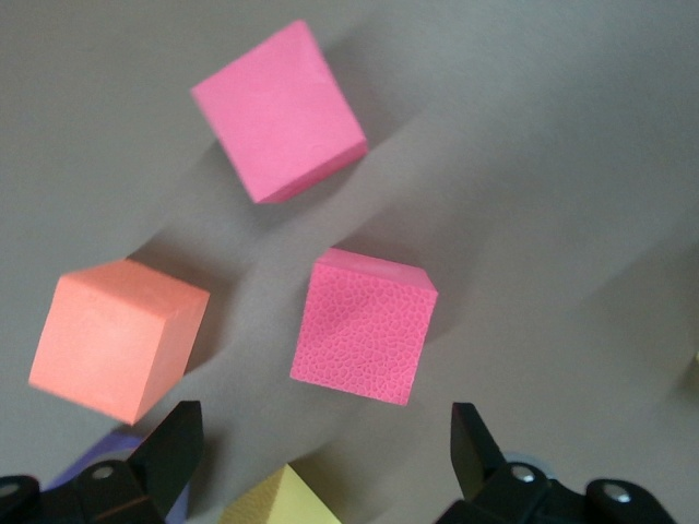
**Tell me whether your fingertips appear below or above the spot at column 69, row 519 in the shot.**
above

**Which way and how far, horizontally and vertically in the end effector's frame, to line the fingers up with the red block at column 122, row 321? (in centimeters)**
left 10.6cm and up 3.0cm

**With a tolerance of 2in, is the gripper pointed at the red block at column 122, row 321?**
no

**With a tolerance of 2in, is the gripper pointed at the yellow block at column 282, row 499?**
no

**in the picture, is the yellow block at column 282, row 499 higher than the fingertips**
no

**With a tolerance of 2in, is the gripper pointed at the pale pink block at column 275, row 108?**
no

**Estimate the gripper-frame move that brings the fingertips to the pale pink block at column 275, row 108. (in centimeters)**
left 2.5cm, up 13.1cm and forward 3.7cm

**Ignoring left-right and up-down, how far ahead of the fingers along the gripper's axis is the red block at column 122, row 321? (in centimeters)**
5.1cm

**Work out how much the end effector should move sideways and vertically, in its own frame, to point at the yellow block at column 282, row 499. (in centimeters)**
left 3.3cm and down 8.7cm

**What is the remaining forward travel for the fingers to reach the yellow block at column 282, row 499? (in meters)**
0.083m

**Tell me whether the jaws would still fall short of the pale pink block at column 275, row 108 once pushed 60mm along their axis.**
no

